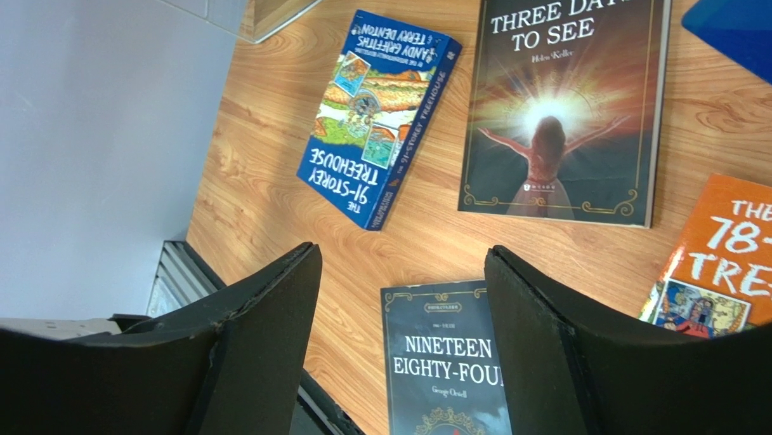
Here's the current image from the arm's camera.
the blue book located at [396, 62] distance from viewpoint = 40 cm
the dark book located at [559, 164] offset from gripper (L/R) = Right by 12 cm
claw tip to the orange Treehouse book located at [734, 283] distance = 19 cm
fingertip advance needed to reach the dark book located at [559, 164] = 13 cm
